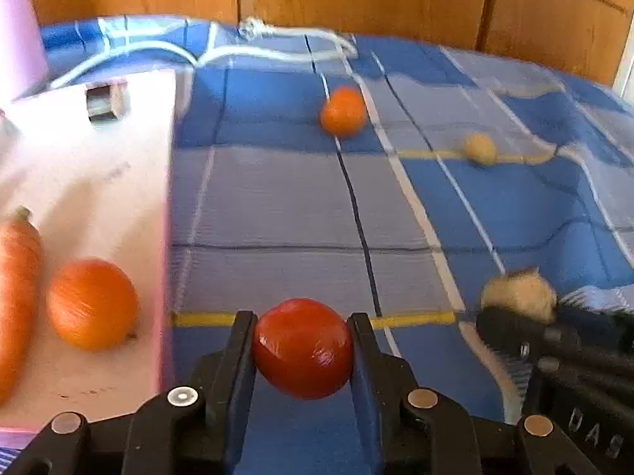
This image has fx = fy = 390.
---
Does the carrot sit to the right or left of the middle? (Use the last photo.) left
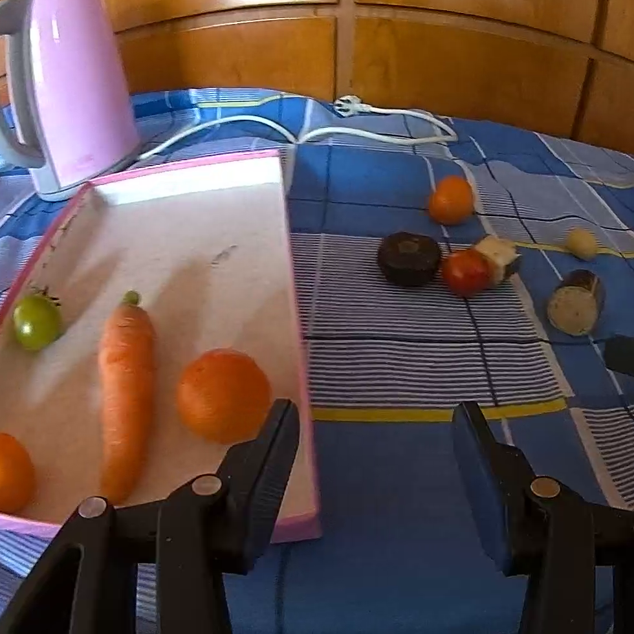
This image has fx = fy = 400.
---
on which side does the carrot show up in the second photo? left
